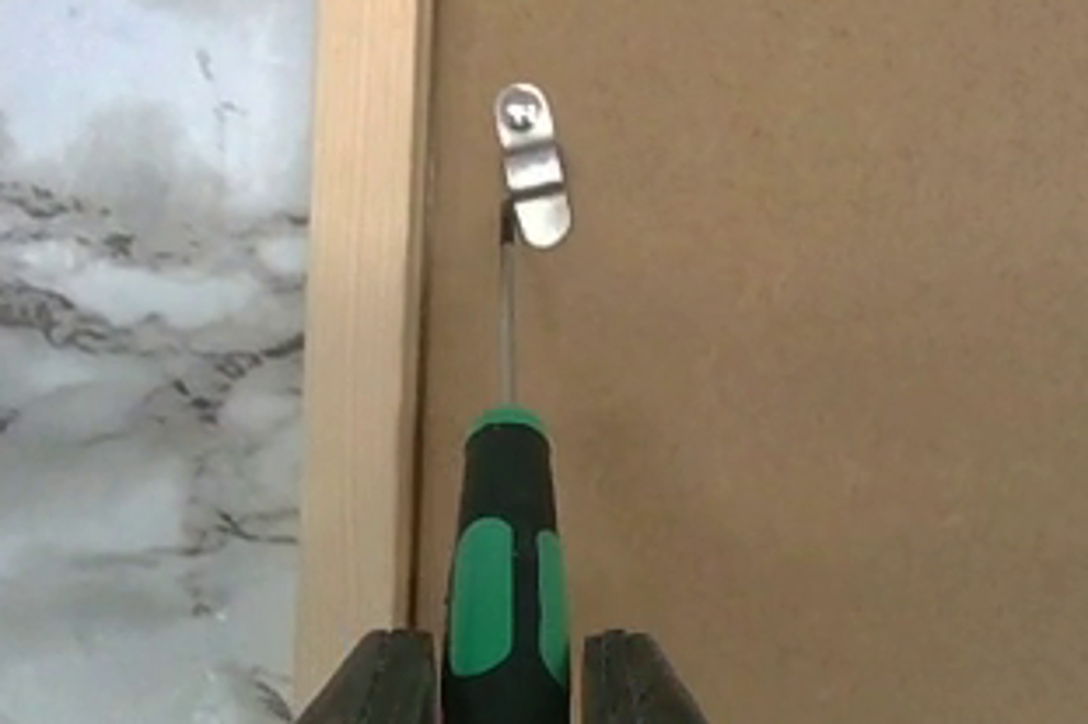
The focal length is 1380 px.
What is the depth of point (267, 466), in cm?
21.9
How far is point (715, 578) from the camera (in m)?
0.20
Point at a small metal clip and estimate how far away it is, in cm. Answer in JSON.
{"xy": [523, 113], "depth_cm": 19.8}
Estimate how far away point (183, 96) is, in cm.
21.3
